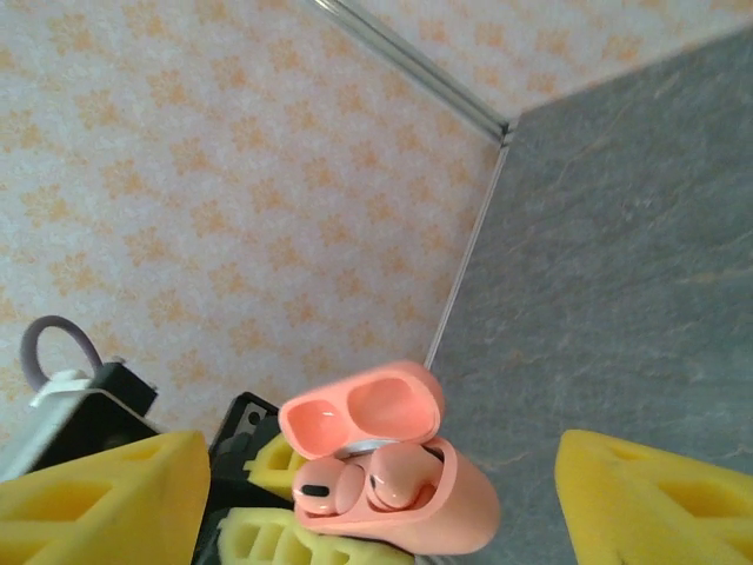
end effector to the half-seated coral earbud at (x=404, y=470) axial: 1.0 centimetres
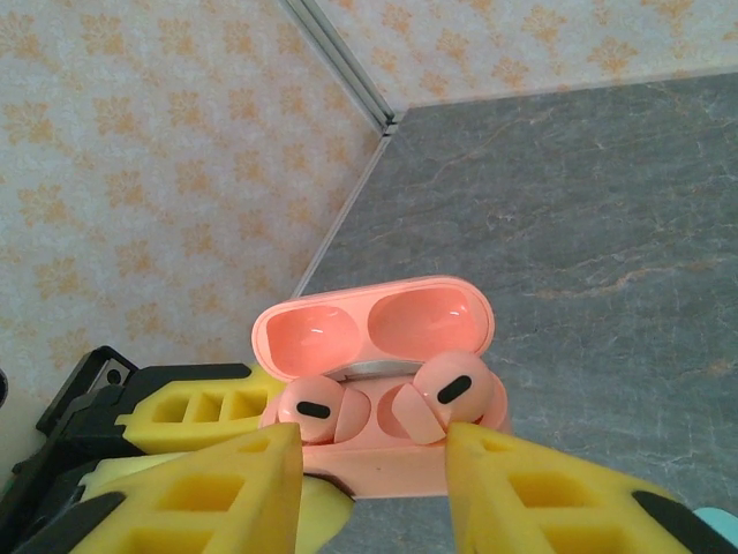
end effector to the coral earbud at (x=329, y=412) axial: 1.1 centimetres
